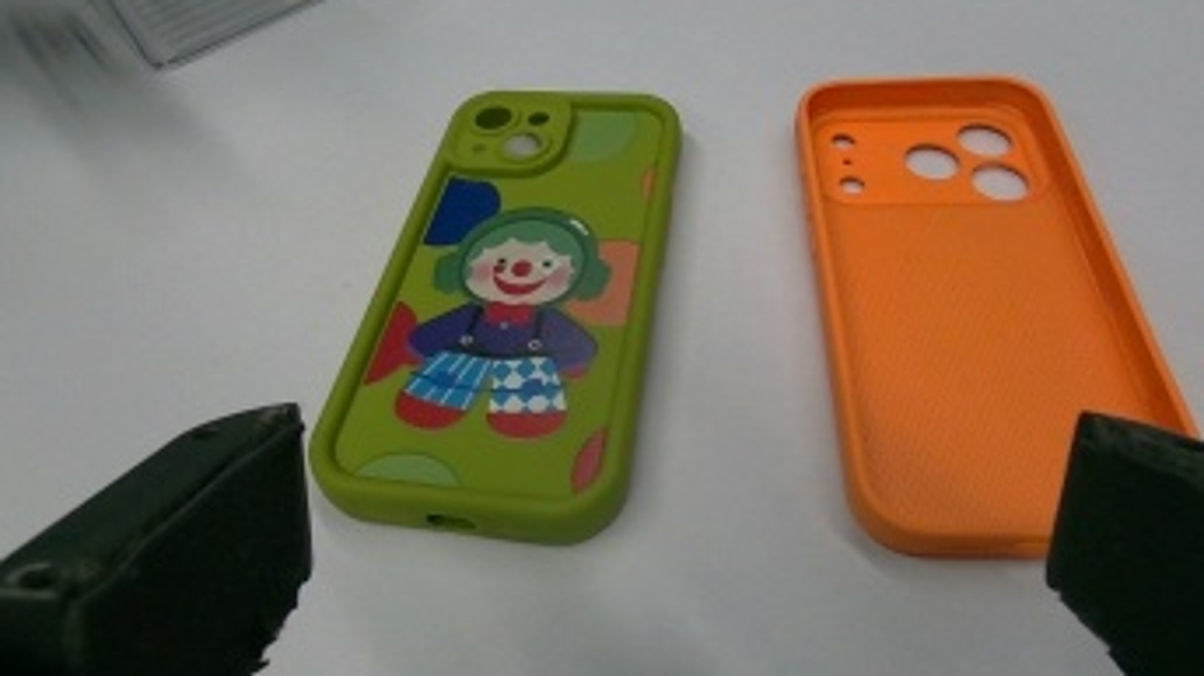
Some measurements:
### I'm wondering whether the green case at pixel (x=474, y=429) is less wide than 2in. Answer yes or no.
no

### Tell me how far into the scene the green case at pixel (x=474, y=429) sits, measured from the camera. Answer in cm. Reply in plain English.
The green case at pixel (x=474, y=429) sits 17.9cm from the camera.

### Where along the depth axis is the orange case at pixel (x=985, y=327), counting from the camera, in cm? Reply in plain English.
From where the picture was taken, the orange case at pixel (x=985, y=327) is about 19.4cm away.

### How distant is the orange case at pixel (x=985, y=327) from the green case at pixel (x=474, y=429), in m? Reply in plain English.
Going straight from the green case at pixel (x=474, y=429) to the orange case at pixel (x=985, y=327) covers 0.131m.

